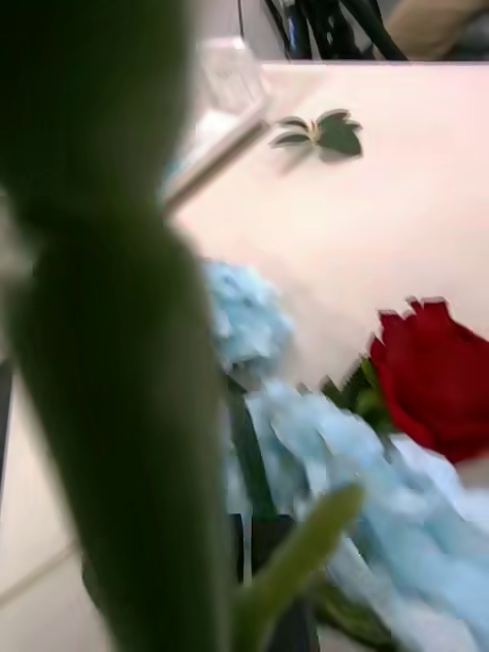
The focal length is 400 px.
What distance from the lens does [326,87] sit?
2.044 feet

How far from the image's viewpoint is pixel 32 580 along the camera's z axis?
0.35 metres

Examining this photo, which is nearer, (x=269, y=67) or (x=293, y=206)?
(x=293, y=206)

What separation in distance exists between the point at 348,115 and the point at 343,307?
33.0 centimetres

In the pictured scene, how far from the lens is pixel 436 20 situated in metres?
1.22

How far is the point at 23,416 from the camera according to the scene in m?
0.53

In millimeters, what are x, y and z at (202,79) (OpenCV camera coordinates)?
(-75, -499, 801)

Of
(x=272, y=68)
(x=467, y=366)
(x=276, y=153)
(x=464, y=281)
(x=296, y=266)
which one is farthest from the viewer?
(x=272, y=68)

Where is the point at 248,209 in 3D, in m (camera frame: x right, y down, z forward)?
(0.012, -0.155, 0.526)

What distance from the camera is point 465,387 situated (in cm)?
20.0

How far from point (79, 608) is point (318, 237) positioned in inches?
15.22

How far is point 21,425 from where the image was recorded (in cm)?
51.5

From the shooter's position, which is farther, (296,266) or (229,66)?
(229,66)

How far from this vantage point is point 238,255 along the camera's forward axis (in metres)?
0.47

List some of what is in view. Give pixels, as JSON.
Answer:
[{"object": "blue petals", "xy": [306, 427]}]

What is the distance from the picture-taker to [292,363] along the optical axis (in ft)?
1.09

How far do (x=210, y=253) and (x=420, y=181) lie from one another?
0.826 ft

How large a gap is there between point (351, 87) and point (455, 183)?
31.4 cm
